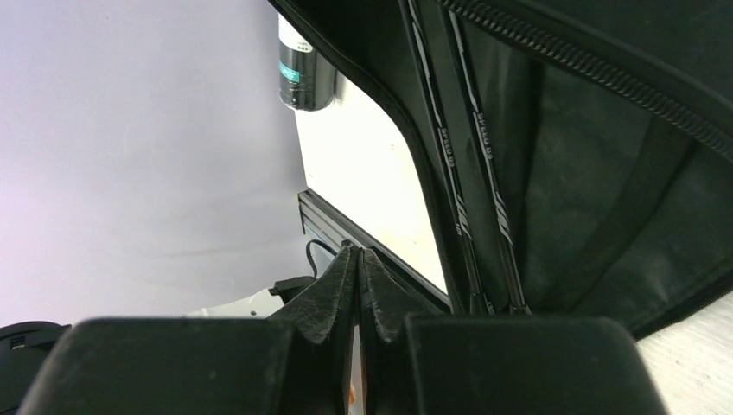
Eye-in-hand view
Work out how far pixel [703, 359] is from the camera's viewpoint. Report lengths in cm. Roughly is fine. Approximately 19 cm.
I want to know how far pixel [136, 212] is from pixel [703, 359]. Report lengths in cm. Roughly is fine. About 68 cm.
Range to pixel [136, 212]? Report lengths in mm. Pixel [136, 212] sits about 594 mm away.
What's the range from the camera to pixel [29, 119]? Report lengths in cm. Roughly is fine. I'd estimate 49 cm.
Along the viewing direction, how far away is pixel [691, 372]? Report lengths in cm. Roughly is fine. That's 20 cm.
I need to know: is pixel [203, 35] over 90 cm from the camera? No
